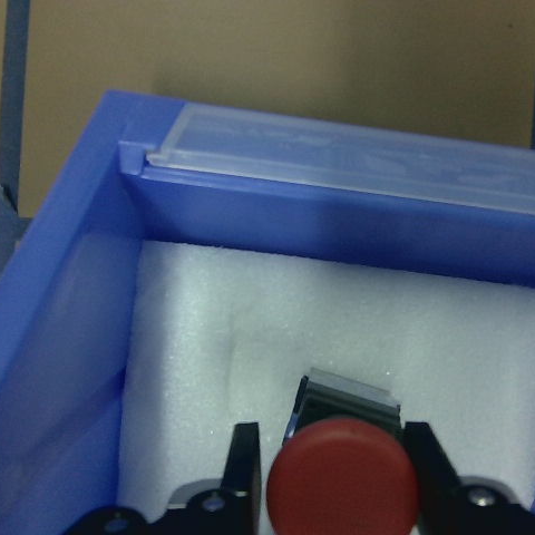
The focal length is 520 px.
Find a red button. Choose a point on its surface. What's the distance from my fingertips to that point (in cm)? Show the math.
Where the fingertips would meet: pixel (330, 454), depth ~ 16.0 cm
Red button: pixel (343, 478), depth ~ 13.1 cm
Ahead = object depth - fingertip depth = 13.1 - 16.0 = -2.9 cm
Right of the fingertips ~ 0.1 cm
Down from the fingertips ~ -0.4 cm
Straight-line distance = sqrt(ahead**2 + right**2 + down**2) = sqrt((-2.9)**2 + 0.1**2 + (-0.4)**2) = 2.9 cm
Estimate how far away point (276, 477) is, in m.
0.134
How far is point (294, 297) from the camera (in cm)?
20.2
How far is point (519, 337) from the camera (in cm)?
20.9
